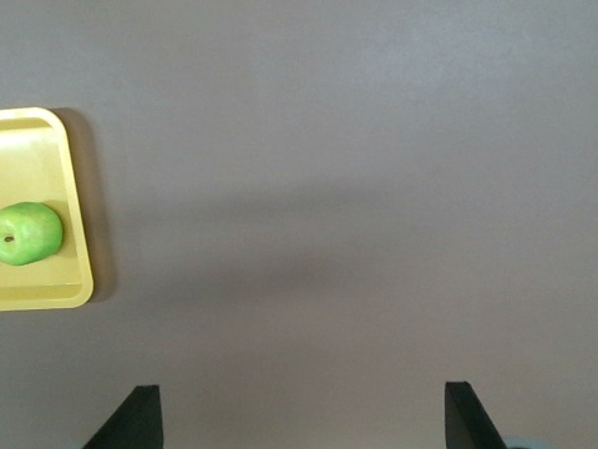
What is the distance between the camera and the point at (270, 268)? 642 mm
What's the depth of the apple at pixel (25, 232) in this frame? 608 mm
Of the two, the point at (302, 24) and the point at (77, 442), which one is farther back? The point at (77, 442)
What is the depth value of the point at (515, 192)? 573 mm
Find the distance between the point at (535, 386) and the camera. 624 mm
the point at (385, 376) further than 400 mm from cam Yes
